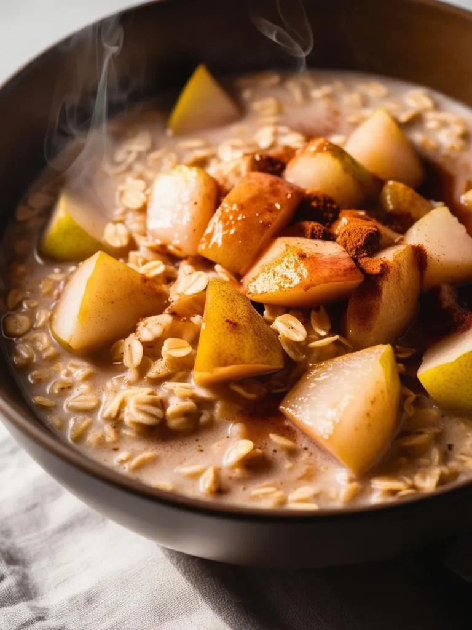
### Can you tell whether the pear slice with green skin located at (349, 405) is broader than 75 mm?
No.

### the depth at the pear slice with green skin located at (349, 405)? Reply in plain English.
Along the camera's viewing axis, the pear slice with green skin located at (349, 405) is 0.346 m out.

